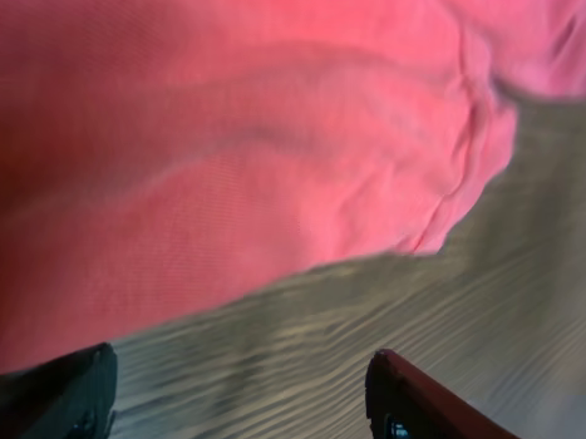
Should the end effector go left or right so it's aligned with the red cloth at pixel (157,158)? Left.
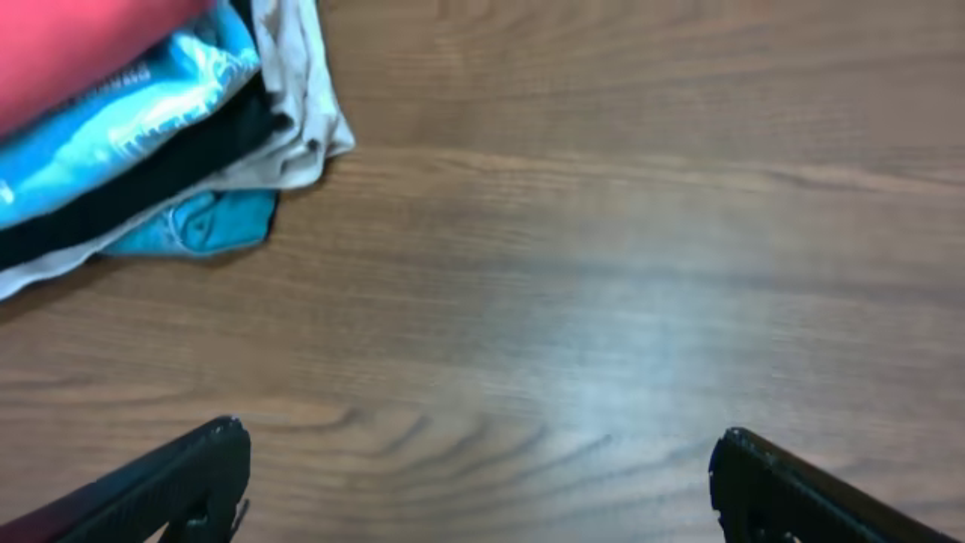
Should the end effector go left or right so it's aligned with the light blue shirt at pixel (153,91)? Left.
